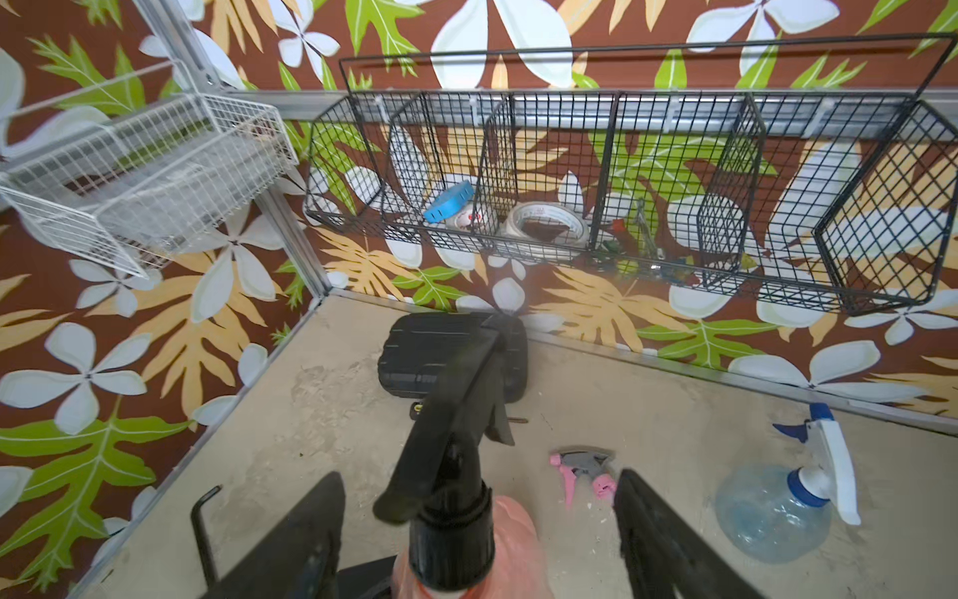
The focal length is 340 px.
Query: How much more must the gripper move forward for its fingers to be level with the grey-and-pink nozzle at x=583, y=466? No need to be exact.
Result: Close to 10 inches.
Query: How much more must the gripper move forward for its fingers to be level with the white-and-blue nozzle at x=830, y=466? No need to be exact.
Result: Close to 6 inches.
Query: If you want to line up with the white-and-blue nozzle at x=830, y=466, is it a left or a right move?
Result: Going by the photo, right.
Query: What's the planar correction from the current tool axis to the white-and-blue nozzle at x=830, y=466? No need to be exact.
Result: It's 12 inches right and 7 inches down.
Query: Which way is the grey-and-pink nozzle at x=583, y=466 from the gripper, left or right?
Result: Right, that's it.
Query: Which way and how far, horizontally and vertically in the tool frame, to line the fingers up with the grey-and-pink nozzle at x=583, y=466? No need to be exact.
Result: Go 6 inches right and 13 inches down.
